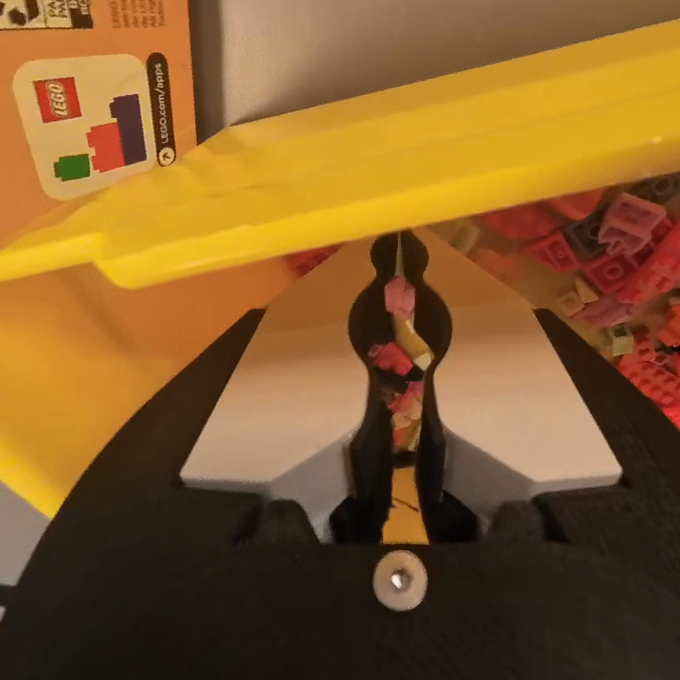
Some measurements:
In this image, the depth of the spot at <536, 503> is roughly 6 centimetres.
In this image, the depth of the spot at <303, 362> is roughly 9 centimetres.
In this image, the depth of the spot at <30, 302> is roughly 8 centimetres.
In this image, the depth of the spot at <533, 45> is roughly 11 centimetres.
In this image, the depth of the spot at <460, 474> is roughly 7 centimetres.
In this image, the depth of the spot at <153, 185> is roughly 8 centimetres.
